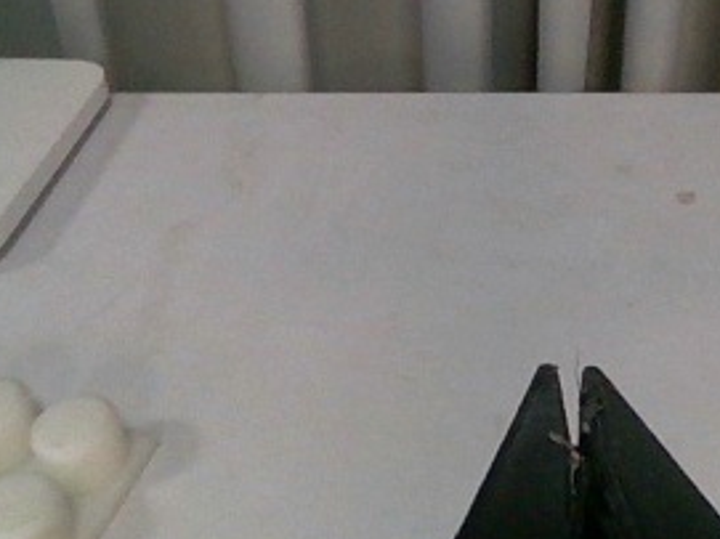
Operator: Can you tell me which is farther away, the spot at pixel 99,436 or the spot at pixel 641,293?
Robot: The spot at pixel 641,293.
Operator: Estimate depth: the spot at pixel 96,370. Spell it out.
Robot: Thirty-nine centimetres.
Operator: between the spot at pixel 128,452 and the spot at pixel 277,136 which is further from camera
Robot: The spot at pixel 277,136.
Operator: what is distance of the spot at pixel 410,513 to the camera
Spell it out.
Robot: Thirty-three centimetres.
